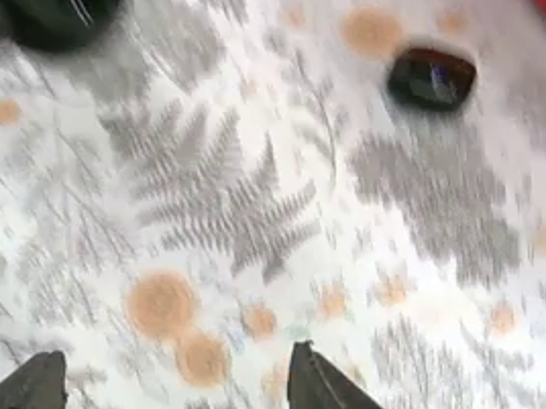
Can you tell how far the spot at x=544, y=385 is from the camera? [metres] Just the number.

0.442

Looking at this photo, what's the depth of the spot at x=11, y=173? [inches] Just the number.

19.4

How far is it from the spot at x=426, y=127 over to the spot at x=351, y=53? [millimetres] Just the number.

73

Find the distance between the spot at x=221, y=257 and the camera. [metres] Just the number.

0.471

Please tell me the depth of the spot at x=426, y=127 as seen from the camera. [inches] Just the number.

20.5

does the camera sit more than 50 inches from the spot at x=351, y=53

no

